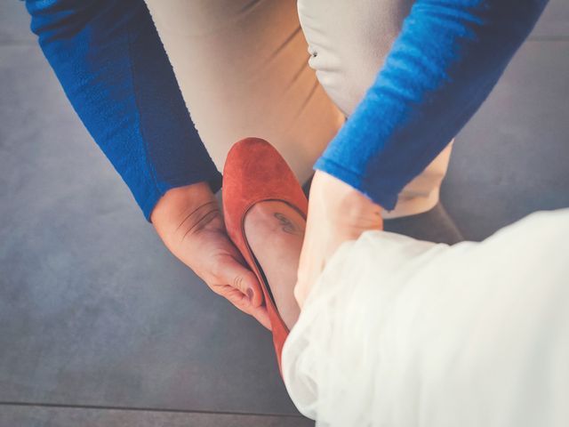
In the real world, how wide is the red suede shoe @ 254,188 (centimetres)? 8.0 cm
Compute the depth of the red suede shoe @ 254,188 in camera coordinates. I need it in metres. 0.771 m
